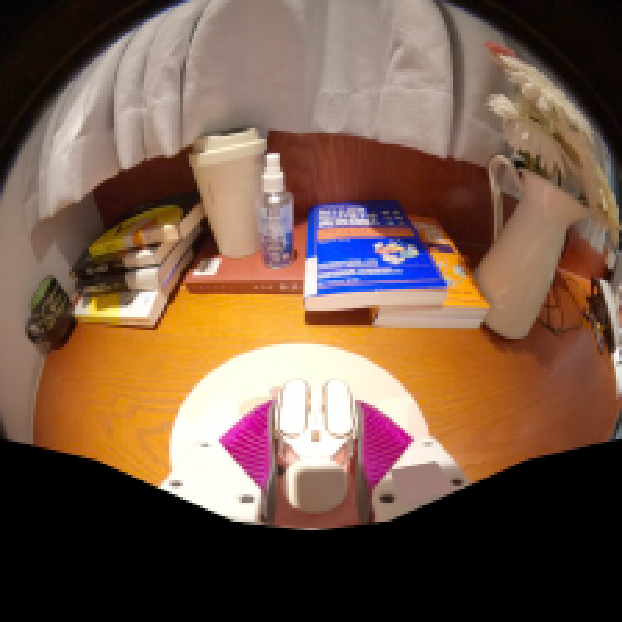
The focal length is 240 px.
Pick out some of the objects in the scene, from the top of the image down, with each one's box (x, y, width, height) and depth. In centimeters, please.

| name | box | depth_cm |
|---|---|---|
| white travel cup | [189, 128, 78, 130] | 20.9 |
| clear spray bottle | [258, 153, 36, 116] | 23.4 |
| yellow and black book | [89, 192, 116, 66] | 25.6 |
| blue book | [303, 200, 144, 111] | 26.3 |
| orange book | [375, 217, 114, 111] | 23.6 |
| red book | [183, 222, 125, 72] | 29.2 |
| white round placemat | [169, 344, 259, 125] | 21.9 |

